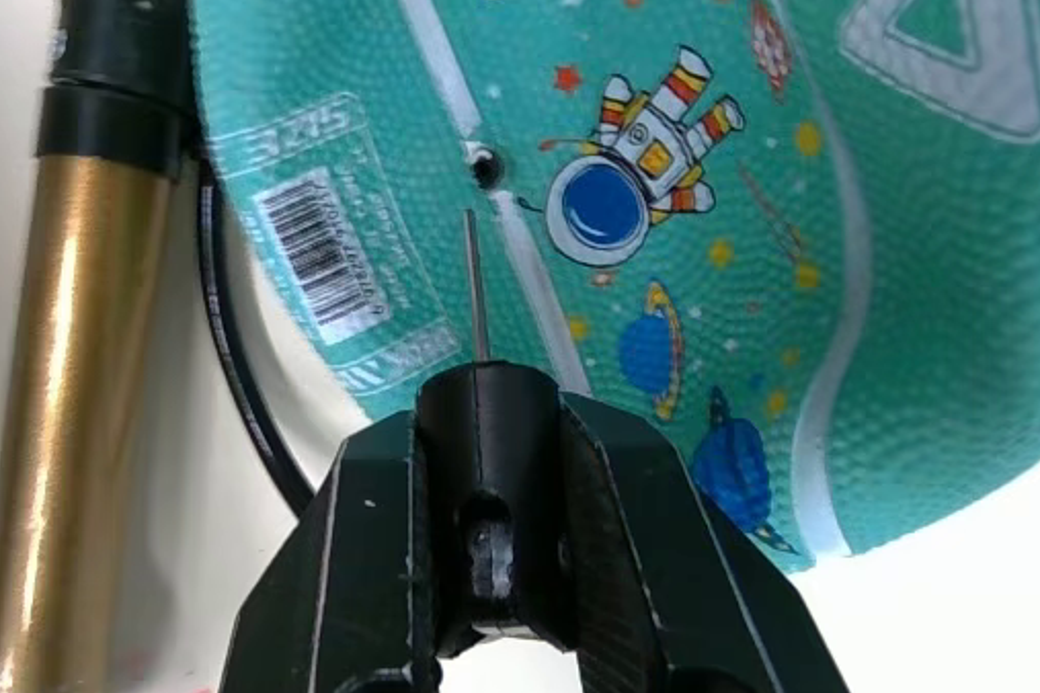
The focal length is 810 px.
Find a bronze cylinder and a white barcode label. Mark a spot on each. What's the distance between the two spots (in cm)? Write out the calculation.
Bronze cylinder: pixel (99, 210), depth ≈ 16.5 cm
White barcode label: pixel (304, 212), depth ≈ 13.5 cm
Gap across the image ≈ 4.6 cm
Depth gap = 16.5 − 13.5 = 3.0 cm
Total distance = √(gap across the image² + depth gap²) = √(4.6² + 3.0²) = 5.5 cm
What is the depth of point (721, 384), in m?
0.128
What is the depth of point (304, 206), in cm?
13.5
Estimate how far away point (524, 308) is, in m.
0.141
